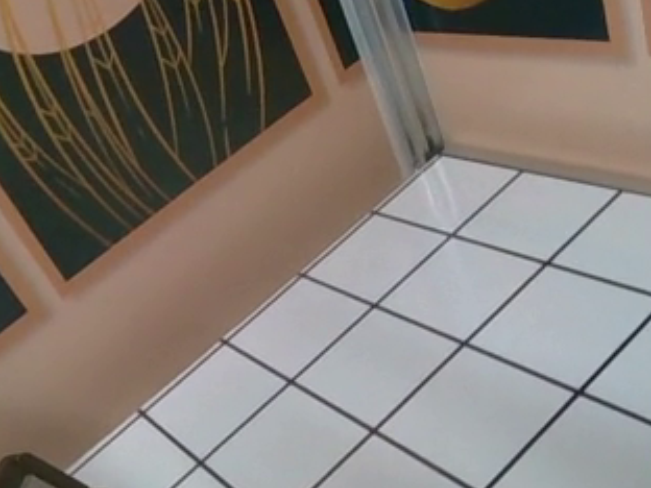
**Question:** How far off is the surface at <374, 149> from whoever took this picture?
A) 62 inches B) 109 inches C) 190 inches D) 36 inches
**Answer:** D

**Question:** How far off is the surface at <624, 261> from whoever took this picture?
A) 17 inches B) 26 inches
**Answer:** B

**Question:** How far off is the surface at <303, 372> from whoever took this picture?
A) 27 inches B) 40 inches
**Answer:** A

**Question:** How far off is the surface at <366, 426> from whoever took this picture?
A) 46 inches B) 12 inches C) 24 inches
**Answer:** C

